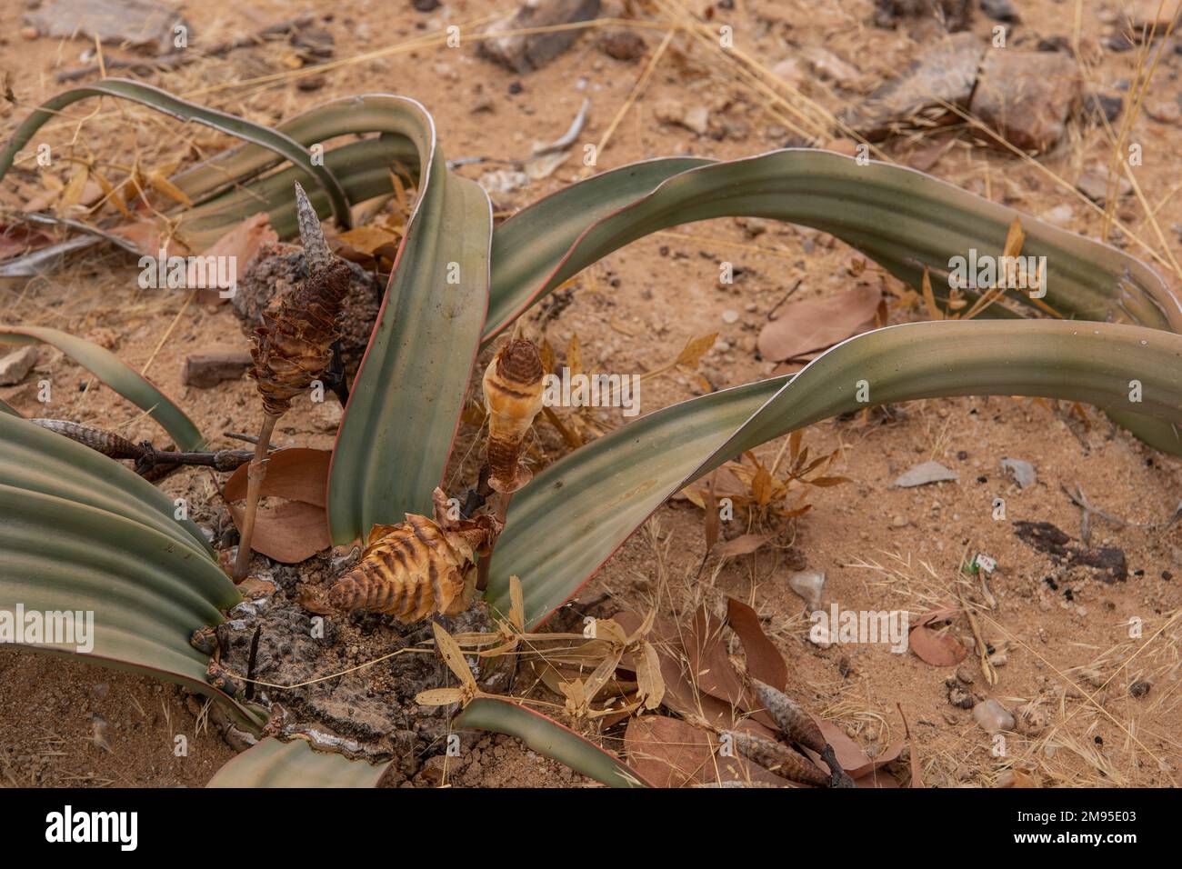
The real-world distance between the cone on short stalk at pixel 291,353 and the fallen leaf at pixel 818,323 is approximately 29.2 cm.
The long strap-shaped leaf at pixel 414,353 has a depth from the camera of 59.8 cm.
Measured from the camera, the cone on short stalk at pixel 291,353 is 52.1 cm away.
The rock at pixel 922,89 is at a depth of 84.0 cm.
